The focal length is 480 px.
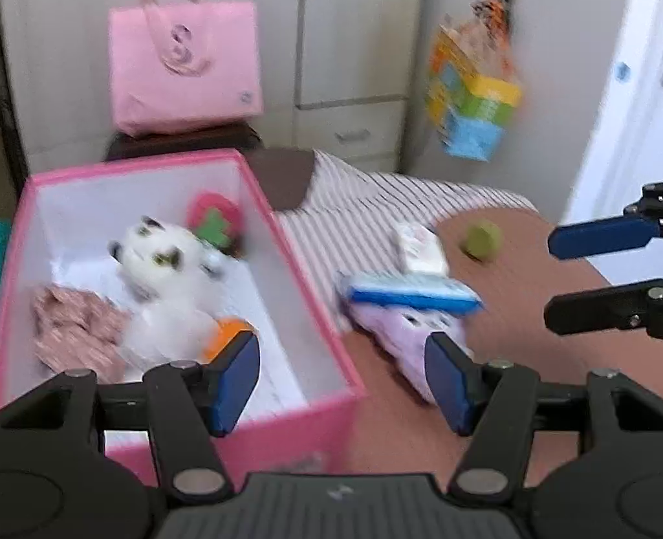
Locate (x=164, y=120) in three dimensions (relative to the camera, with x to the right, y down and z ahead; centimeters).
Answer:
(-33.9, -29.6, 90.3)

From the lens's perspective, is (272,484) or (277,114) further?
(277,114)

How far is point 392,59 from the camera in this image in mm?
1227

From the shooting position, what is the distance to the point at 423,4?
117.0 cm

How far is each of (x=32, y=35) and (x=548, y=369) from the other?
1.09 meters

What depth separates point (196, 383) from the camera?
11.0 centimetres

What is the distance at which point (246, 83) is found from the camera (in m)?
0.94

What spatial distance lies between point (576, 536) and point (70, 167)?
120.1cm

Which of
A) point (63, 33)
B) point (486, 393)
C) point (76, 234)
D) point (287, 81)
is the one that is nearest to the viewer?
point (486, 393)

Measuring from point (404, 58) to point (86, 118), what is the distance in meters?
0.85

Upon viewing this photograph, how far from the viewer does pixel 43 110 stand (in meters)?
0.91

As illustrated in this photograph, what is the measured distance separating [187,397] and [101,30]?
1.04 metres

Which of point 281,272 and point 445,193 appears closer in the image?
point 281,272

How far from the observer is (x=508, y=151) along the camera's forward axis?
3.251 ft

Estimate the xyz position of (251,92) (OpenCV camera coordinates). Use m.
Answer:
(-0.167, -0.366, 0.953)

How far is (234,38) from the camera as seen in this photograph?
2.982ft

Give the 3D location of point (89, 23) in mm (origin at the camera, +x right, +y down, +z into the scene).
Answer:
(-520, -512, 838)

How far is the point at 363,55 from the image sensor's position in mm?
1182

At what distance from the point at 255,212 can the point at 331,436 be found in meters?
0.20

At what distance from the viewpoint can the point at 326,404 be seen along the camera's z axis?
238 millimetres

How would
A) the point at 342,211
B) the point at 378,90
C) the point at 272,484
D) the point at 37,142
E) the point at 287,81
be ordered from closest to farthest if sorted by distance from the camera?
1. the point at 272,484
2. the point at 342,211
3. the point at 37,142
4. the point at 287,81
5. the point at 378,90

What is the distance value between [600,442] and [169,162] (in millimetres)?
419

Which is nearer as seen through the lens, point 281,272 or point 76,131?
point 281,272
